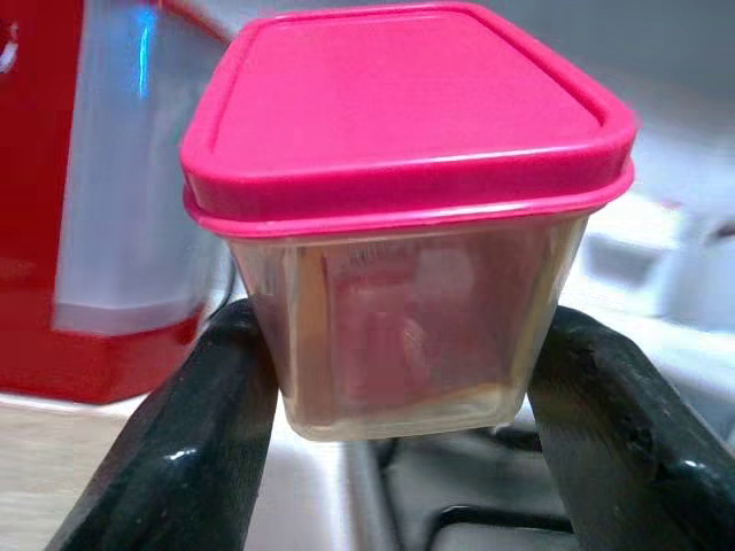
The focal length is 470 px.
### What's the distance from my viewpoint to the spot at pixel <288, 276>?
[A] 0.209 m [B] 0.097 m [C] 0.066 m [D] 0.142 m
[C] 0.066 m

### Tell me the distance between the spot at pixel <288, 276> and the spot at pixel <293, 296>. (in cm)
0.4 cm.

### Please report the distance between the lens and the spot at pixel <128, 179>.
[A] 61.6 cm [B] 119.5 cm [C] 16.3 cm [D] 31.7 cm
[D] 31.7 cm

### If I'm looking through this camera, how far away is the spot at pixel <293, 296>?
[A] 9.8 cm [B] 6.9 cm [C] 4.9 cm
[B] 6.9 cm

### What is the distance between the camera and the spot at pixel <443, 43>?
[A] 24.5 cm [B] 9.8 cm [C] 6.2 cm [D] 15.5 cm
[B] 9.8 cm

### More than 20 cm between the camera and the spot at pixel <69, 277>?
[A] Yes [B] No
[A] Yes

